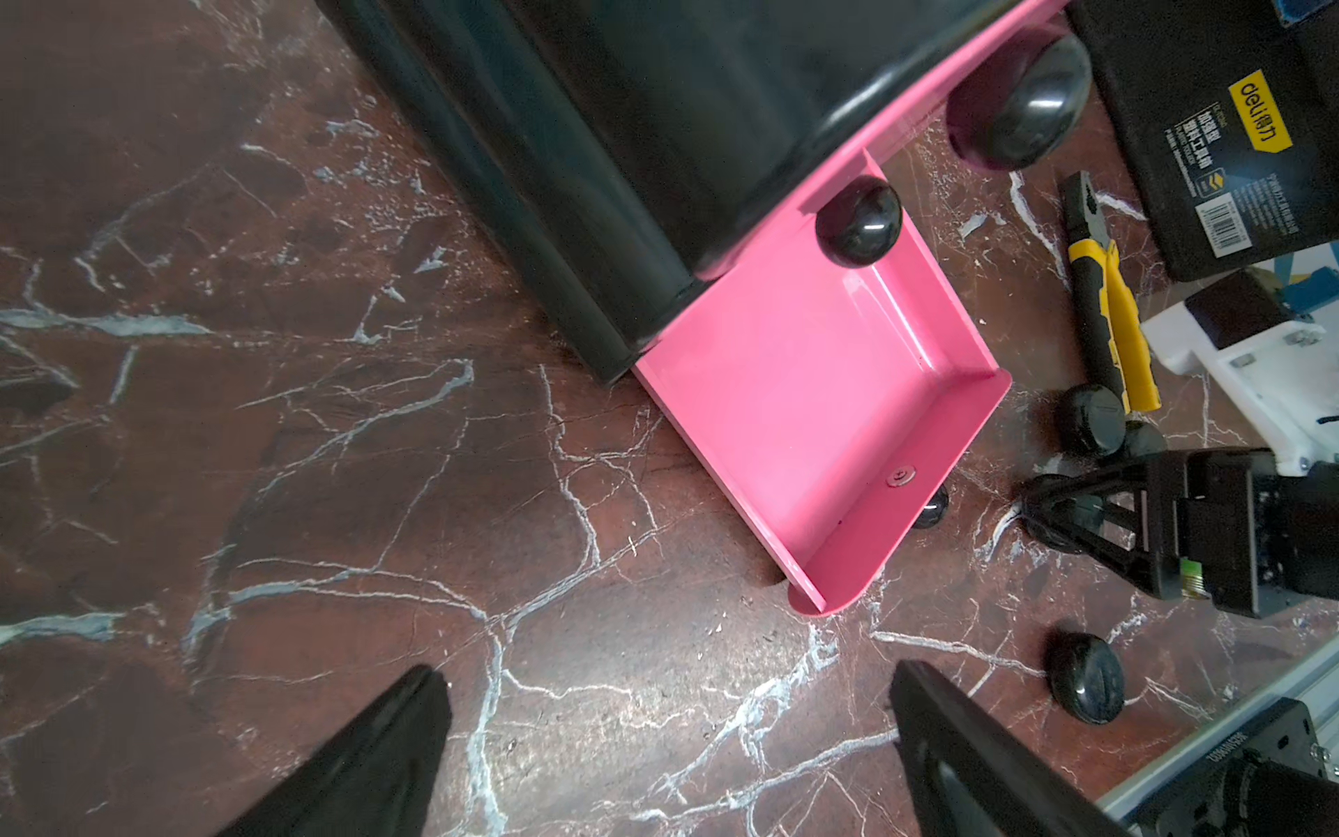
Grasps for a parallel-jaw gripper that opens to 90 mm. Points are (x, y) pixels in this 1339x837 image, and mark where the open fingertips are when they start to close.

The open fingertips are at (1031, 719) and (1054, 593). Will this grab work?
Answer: No

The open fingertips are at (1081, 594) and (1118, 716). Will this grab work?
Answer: No

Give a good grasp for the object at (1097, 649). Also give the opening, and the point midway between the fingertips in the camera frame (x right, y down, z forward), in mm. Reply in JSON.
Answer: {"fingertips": [[1069, 736], [1079, 614]], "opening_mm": 70, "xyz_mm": [260, 155, 300]}

